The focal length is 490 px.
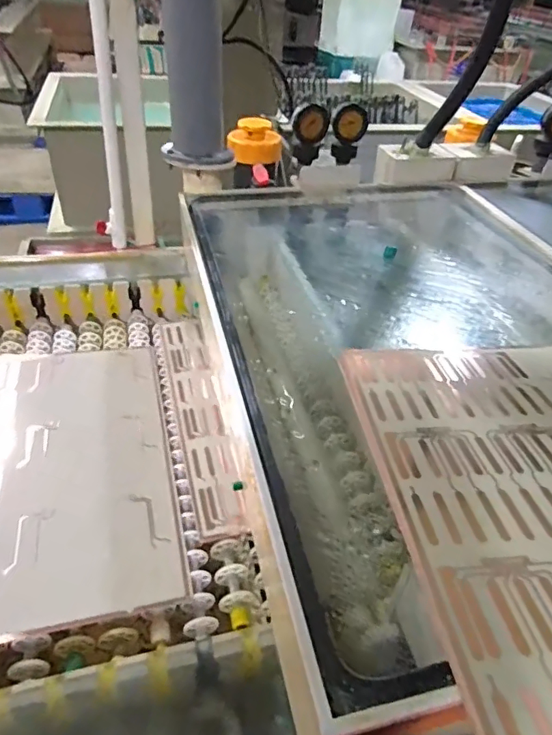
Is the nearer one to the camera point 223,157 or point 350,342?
point 350,342

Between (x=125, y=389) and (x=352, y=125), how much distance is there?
0.738 metres

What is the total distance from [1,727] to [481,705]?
402 mm

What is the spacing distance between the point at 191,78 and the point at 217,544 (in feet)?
3.003

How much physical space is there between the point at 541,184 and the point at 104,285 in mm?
1042

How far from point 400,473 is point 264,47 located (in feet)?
6.443

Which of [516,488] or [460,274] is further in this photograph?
[460,274]

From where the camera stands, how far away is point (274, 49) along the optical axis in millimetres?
1928

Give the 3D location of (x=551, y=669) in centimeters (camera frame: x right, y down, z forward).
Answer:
(16.7, 18.3, 29.3)

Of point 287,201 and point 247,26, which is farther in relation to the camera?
point 247,26

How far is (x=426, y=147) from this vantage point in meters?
1.114

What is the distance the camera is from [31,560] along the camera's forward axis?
579 millimetres

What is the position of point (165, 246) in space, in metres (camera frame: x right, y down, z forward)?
(-0.247, -0.270, 1.113)

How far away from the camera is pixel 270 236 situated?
3.366 ft

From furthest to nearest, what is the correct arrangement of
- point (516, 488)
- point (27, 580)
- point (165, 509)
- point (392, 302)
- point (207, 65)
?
point (207, 65)
point (392, 302)
point (165, 509)
point (27, 580)
point (516, 488)

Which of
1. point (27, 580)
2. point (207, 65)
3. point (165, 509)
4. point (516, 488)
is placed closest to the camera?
point (516, 488)

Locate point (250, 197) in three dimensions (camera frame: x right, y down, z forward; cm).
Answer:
(-5.6, -37.2, 108.4)

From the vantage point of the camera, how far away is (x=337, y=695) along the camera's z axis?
0.348 meters

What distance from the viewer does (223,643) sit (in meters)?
0.482

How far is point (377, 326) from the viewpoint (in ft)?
2.260

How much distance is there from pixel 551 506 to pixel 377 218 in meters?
0.851

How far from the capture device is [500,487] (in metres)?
0.425

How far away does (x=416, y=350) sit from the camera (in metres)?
0.648
